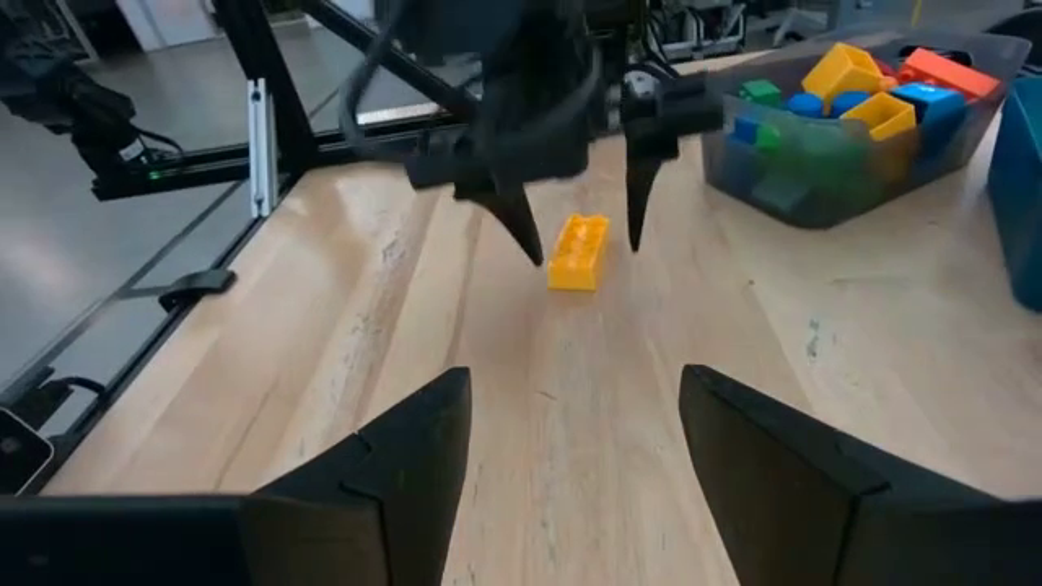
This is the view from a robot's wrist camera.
Not the length, the width: how wide is the yellow brick at pixel (573, 274)? Tell me briefly. -> The yellow brick at pixel (573, 274): about 32 millimeters.
